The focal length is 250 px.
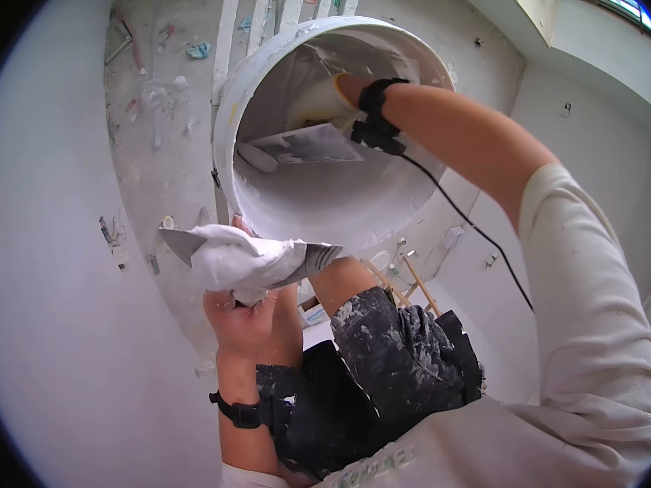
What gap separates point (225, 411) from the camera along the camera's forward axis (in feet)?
0.806

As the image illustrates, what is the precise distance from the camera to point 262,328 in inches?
9.51

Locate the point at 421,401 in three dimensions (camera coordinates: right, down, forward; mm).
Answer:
(112, 189, 239)

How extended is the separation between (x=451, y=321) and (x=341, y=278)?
0.171 m

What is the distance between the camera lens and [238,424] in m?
0.239

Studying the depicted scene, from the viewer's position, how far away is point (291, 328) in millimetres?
507

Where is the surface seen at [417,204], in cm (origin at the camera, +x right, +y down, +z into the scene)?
(13.9, -5.9, 35.7)

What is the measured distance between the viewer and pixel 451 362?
10.20 inches

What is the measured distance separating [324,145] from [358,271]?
0.620 ft

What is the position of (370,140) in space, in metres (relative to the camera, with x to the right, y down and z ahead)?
(0.055, -0.131, 0.294)

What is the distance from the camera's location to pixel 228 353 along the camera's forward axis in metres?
0.254

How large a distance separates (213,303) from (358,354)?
0.546 ft

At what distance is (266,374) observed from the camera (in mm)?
375

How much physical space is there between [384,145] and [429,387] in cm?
30.1

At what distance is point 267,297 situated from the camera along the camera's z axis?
0.248m

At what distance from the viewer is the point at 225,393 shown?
0.829 feet
